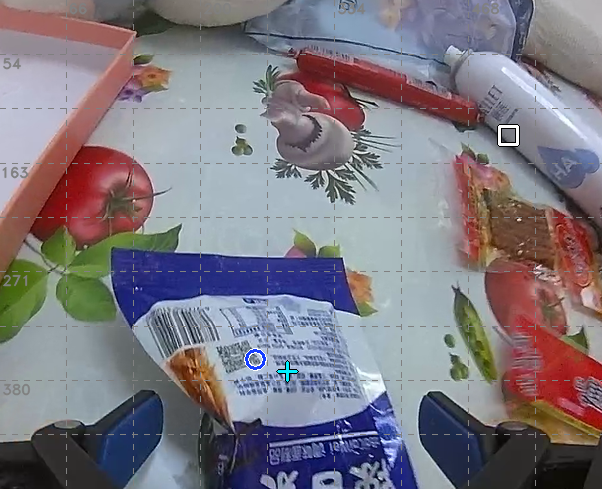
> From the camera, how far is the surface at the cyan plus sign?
16.7 centimetres.
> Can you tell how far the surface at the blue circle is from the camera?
16.4 centimetres.
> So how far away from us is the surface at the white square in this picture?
36.6 centimetres.
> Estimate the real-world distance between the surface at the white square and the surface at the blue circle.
30.3 centimetres.
